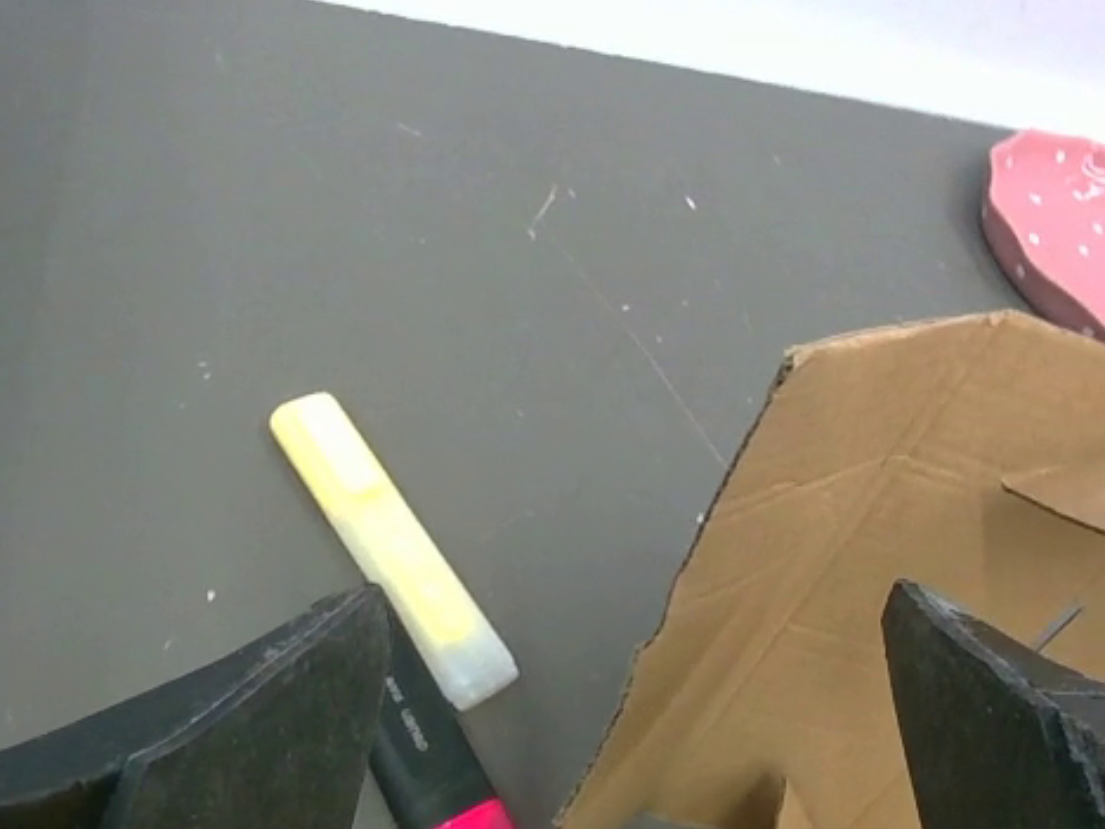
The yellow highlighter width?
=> It's about 2.1 centimeters across.
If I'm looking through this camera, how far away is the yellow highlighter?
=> About 28.4 centimeters from the camera.
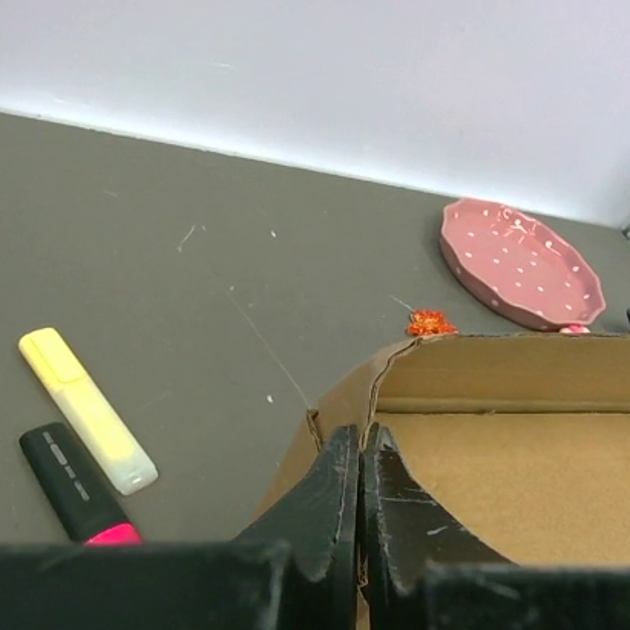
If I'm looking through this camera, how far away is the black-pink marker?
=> About 29.9 centimeters from the camera.
